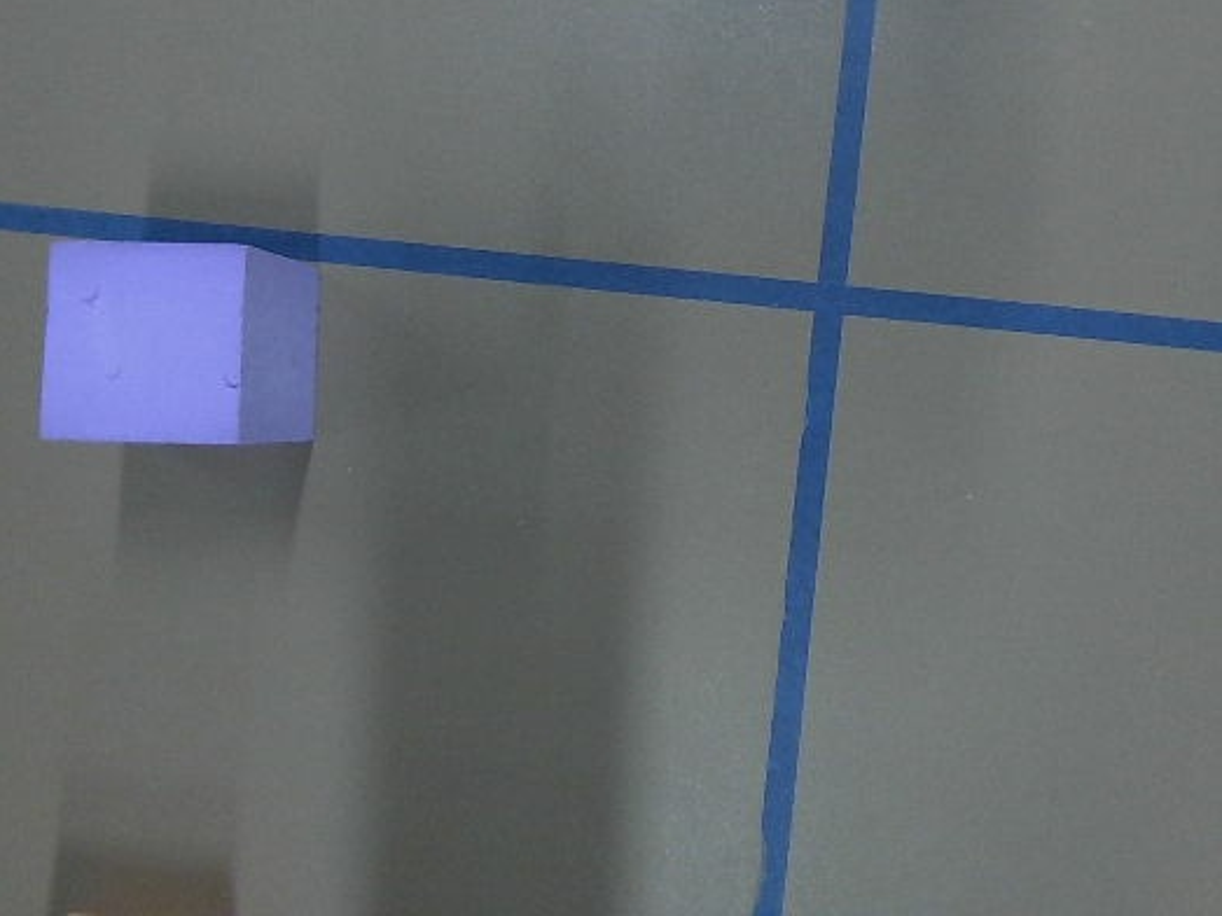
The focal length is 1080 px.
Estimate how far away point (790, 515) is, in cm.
37.4
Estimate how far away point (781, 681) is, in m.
0.372
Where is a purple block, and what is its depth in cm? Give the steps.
Location: (181, 342)
Endpoints: (177, 443), (183, 244)
Span in the image = sqrt((183 - 177)**2 + (443 - 244)**2) = 199 px
Physical span ~ 6.0 cm
Distance from the camera = focal length * physical span / span in the image = 1080 * 6.0 / 199 = 32.6 cm
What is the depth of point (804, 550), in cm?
37.4
